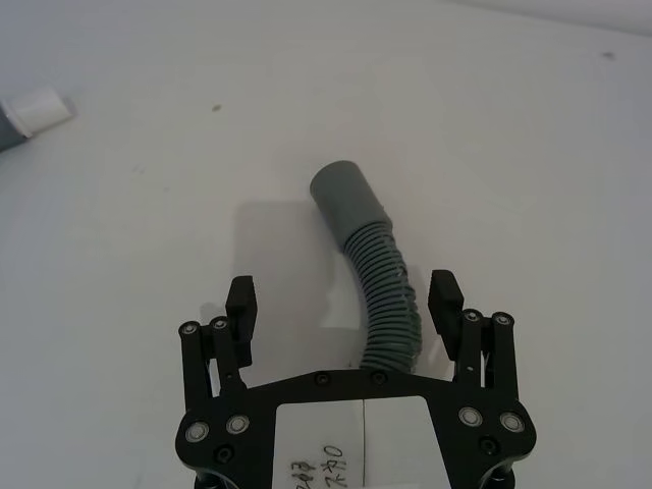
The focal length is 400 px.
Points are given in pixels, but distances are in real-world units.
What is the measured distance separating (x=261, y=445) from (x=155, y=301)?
0.11 m

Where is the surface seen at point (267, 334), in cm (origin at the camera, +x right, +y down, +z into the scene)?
(-2.8, 4.1, 18.2)

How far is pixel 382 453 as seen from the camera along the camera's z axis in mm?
97

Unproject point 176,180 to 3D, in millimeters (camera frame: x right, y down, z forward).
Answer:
(-83, -35, 218)

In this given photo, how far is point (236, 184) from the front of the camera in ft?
0.72

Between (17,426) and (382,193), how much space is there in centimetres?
19.6

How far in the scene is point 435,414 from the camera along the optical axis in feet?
0.35

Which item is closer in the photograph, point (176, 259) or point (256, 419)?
point (256, 419)

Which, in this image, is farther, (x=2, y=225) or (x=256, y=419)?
(x=2, y=225)

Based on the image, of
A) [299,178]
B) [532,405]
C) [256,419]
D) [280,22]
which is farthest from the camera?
[280,22]

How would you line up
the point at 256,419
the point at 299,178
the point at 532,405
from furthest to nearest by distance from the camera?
the point at 299,178 → the point at 532,405 → the point at 256,419

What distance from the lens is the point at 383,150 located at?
0.760 ft

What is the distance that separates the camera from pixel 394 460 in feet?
0.31

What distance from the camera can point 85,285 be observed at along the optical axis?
0.19 m

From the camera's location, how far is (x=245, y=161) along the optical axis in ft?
0.74

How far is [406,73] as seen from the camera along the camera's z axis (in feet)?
0.86

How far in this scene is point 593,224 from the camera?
0.700 feet

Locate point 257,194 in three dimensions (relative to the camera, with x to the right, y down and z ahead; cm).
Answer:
(-3.8, -2.7, 21.6)

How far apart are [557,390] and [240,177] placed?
0.18 meters

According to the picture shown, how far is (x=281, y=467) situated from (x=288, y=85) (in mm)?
222

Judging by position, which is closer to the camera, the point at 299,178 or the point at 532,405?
the point at 532,405

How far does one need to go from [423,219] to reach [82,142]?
198 mm
